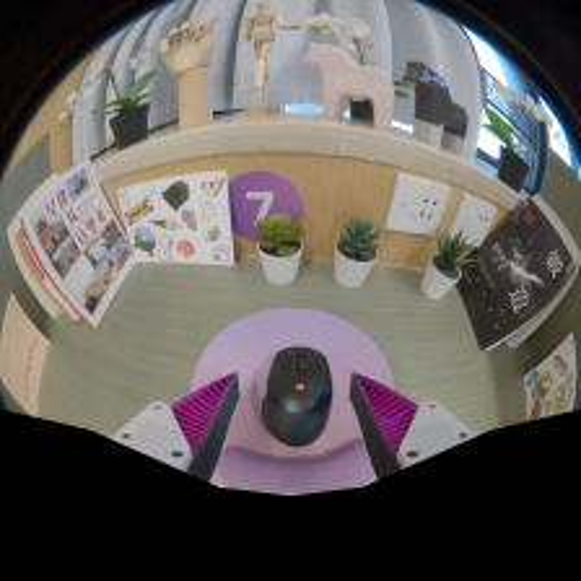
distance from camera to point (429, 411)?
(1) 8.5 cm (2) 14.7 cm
1
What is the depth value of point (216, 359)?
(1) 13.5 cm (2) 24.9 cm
2
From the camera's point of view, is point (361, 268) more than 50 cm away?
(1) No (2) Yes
1
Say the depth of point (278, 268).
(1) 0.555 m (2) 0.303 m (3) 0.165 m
2
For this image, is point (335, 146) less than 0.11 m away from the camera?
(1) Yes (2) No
2
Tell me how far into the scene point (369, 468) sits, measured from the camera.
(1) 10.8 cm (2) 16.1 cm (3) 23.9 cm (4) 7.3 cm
2
